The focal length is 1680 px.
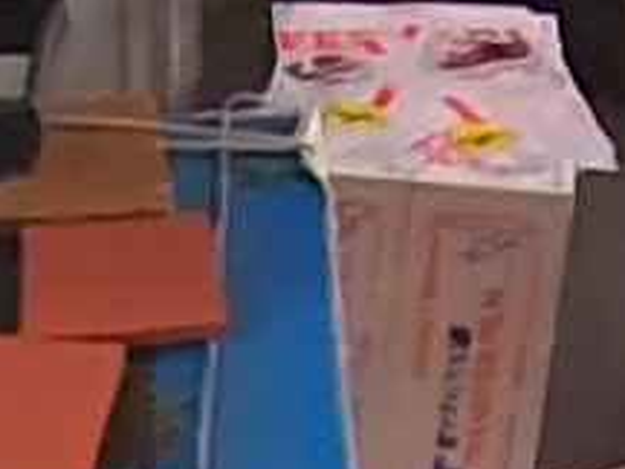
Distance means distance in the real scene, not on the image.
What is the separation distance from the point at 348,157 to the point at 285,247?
3.279ft

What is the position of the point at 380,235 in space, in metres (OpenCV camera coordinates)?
(0.066, 0.002, 1.674)

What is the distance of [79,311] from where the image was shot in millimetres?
626

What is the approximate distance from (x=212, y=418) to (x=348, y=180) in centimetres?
108.3

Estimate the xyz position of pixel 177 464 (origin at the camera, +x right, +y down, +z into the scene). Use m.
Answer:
(-0.045, 0.077, 0.557)

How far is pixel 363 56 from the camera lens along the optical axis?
6.392 feet

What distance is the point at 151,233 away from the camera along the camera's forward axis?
0.695 meters

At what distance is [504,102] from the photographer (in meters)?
1.834

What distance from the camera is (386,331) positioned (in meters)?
1.762

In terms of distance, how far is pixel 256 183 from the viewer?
0.741 metres

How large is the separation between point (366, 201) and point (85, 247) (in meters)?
0.970

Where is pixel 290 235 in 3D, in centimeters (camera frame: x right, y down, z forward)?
(-0.9, 0.1, 70.1)

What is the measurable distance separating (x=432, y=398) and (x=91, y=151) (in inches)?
44.10

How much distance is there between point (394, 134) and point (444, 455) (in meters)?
0.368

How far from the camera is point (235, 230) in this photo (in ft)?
2.297

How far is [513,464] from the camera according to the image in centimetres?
189.0

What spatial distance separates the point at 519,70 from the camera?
6.350ft

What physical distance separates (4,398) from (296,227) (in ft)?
0.584

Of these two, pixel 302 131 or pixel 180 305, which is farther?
pixel 302 131
